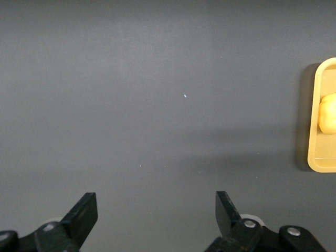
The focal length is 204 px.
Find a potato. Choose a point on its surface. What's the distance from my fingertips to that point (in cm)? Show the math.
Where the fingertips would meet: pixel (157, 205), depth ≈ 16.4 cm
Potato: pixel (328, 113), depth ≈ 44.4 cm
Ahead = object depth − fingertip depth = 44.4 − 16.4 = 28.0 cm
Right of the fingertips ≈ 36.0 cm
Down from the fingertips ≈ -9.3 cm
Straight-line distance = √(ahead² + right² + down²) = √(28.0² + 36.0² + (-9.3)²) = 46.5 cm
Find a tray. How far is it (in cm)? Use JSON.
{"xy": [321, 156], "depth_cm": 49.8}
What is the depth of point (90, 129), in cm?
53.7
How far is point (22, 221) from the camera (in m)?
0.613
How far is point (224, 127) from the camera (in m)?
0.509
